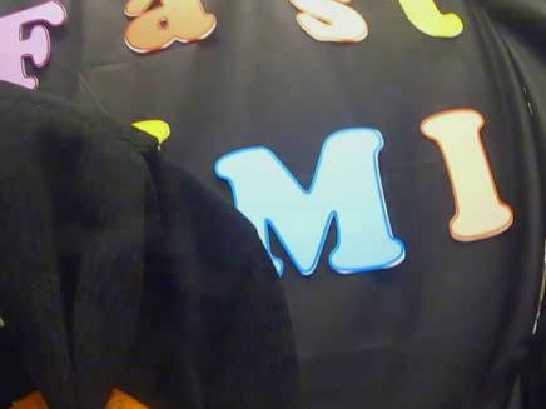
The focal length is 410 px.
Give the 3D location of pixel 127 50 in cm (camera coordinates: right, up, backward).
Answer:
(-31.4, 42.1, -85.0)

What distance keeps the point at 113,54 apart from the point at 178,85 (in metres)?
0.19

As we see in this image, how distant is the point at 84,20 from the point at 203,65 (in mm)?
360

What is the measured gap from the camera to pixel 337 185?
0.82 metres

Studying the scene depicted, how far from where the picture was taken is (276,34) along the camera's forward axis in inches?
34.46

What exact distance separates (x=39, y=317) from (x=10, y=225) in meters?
0.03

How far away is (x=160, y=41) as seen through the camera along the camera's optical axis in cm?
85.9

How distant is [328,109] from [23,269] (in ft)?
2.67

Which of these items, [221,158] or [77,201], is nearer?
[77,201]

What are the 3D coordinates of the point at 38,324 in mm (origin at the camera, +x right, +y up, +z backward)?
(-62, -39, -92)

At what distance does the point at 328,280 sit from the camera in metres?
0.79

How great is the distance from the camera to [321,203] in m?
0.81

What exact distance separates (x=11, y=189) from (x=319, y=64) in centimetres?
86.2

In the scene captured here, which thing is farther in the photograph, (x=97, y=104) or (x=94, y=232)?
(x=97, y=104)

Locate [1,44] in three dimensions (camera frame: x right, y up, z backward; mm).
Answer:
(-664, 509, -808)

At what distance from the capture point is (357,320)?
2.550 feet

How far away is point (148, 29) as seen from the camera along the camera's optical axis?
86.5 cm

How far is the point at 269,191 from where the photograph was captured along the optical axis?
81.0cm

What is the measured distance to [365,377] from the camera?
0.76m

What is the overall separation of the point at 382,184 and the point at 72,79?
2.453ft

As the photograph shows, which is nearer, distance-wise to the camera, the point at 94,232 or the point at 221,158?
the point at 94,232
